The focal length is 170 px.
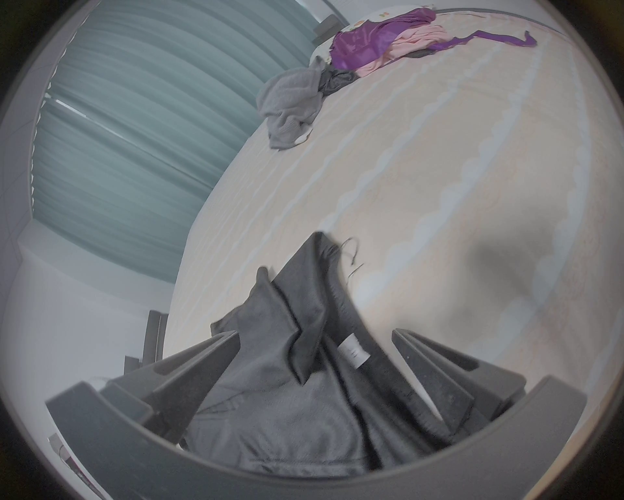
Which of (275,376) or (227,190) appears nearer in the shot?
(275,376)

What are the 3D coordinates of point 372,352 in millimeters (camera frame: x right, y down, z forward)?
(38, 63, 92)

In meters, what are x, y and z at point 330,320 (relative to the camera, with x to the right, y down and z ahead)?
(0.013, 0.050, 0.115)

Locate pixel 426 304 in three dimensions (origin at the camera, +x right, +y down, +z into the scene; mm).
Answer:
(67, 31, 84)

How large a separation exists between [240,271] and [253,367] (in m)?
0.15

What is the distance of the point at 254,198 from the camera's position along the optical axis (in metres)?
0.33

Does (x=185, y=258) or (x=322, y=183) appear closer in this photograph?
(x=322, y=183)

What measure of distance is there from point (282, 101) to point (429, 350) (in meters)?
0.42

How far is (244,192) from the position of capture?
41.1 cm

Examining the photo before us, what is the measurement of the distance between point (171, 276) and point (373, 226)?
8.991ft

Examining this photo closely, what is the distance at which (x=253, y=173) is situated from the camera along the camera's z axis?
1.396 ft

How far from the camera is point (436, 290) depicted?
0.08 meters

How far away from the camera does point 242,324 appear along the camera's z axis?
17.7 centimetres

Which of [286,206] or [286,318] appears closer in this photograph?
[286,318]

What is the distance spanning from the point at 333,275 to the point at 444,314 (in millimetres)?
80

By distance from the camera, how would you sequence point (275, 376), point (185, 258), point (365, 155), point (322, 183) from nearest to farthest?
1. point (275, 376)
2. point (365, 155)
3. point (322, 183)
4. point (185, 258)

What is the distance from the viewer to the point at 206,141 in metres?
1.10

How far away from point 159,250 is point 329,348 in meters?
2.40

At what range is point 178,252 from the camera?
1.73 m

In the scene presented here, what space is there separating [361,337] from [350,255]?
62mm

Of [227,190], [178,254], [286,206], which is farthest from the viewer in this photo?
[178,254]

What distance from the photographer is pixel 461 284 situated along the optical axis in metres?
0.07

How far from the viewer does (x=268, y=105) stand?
0.918 ft
